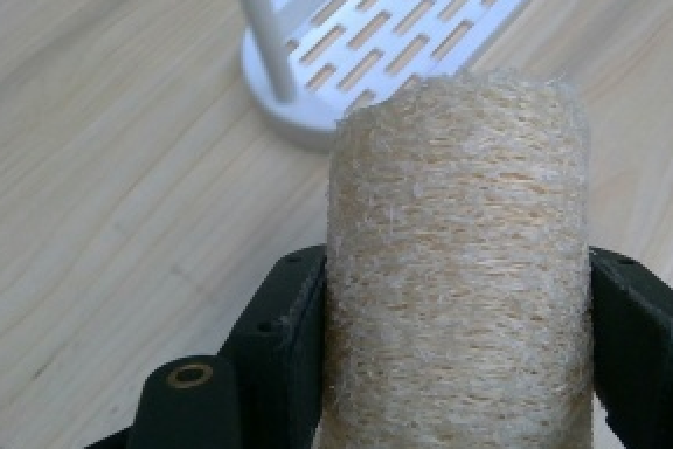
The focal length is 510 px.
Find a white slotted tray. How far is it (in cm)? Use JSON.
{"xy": [379, 29], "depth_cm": 19.0}
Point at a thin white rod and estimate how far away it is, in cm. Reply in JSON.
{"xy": [269, 36], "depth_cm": 13.6}
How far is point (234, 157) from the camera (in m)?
0.173
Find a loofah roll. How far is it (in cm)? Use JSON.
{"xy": [454, 443], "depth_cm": 6.1}
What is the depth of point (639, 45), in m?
0.192
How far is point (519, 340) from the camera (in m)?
0.063
